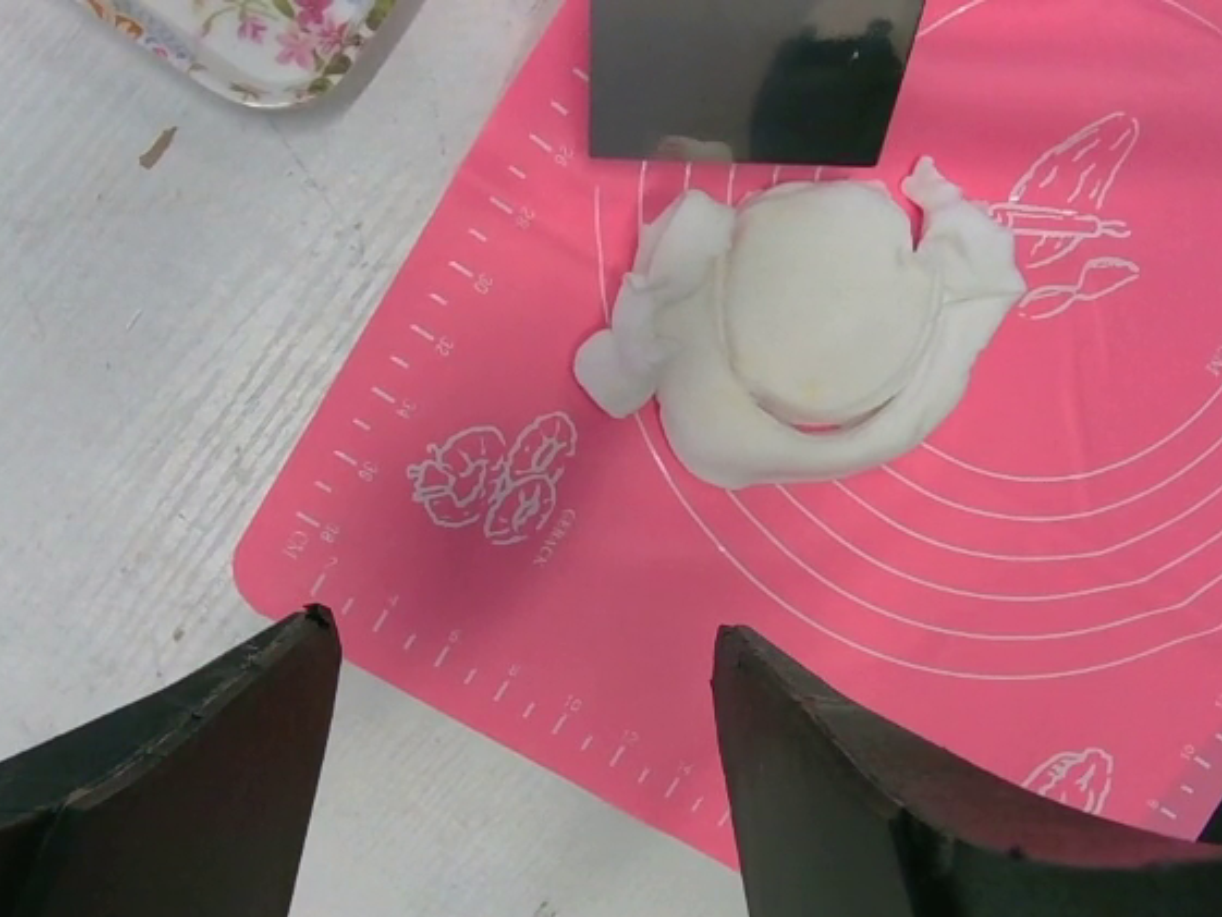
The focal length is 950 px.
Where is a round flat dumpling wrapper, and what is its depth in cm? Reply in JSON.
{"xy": [813, 295], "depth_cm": 24.7}
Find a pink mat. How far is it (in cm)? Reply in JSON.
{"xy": [1029, 547], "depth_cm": 27.6}
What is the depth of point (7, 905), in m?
0.06
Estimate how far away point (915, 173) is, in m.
0.25
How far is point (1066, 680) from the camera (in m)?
0.28
